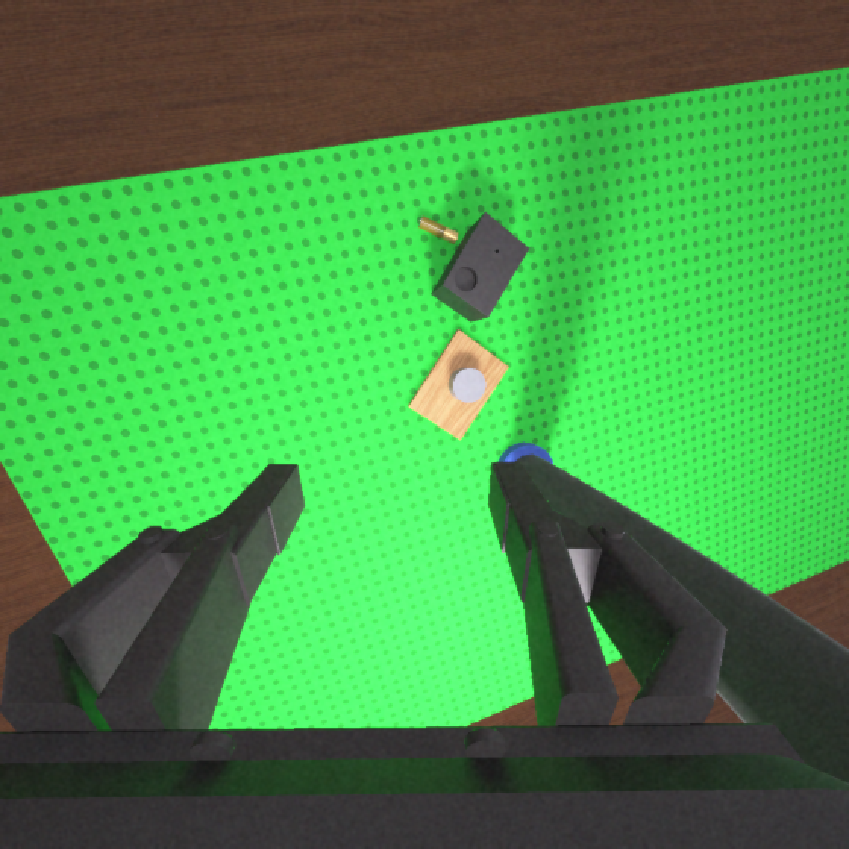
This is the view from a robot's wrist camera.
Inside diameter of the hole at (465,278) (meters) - 0.027 meters
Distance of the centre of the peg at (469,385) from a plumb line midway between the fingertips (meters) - 0.140 meters
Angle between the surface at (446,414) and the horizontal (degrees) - 0°
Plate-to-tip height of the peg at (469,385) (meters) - 0.025 meters
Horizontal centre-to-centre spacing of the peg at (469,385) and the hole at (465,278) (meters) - 0.128 meters
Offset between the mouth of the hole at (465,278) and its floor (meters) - 0.009 meters
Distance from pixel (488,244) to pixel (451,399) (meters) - 0.196 meters
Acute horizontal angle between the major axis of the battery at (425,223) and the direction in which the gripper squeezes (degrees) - 20°
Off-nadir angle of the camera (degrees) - 16°
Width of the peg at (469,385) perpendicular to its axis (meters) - 0.046 meters
